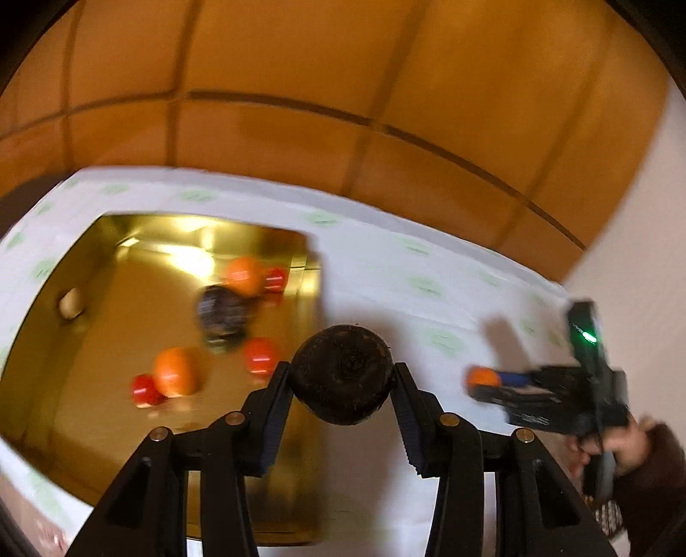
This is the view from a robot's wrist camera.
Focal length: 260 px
[request] Turning the camera which way, left or right, would fail to move the shallow gold tin tray seen at column 139, row 269 toward the centre of the frame?
[reply] Right
[request] Which side should I shove the shallow gold tin tray seen at column 139, row 269 from, left or right, so it slides out of the frame across the closer side edge?
[reply] Right
